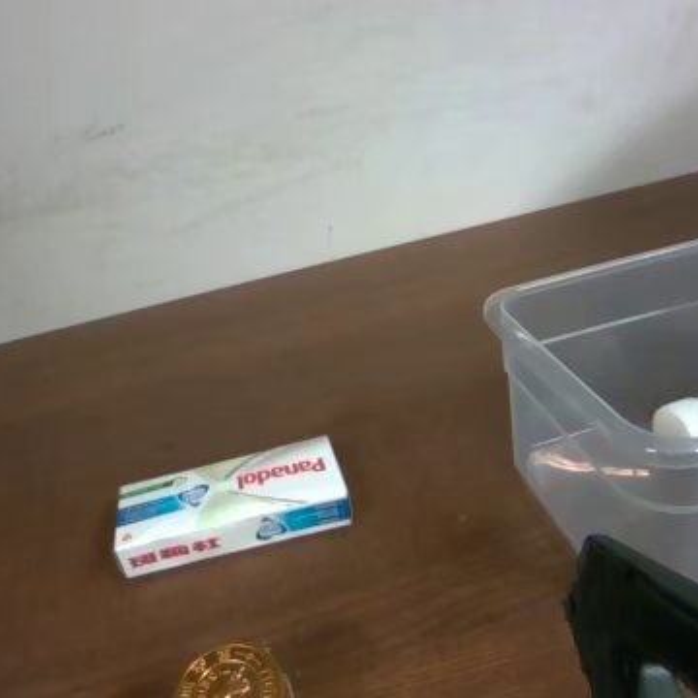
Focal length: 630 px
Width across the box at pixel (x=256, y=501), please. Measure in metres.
Around 0.048 metres across.
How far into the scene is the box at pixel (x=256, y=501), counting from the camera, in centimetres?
Somewhere near 32.6 centimetres.
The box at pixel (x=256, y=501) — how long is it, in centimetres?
Roughly 12.2 centimetres at its longest.
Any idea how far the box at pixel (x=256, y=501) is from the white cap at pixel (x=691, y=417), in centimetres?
It's about 20.9 centimetres.
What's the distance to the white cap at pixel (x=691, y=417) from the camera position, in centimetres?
28.5 centimetres from the camera.
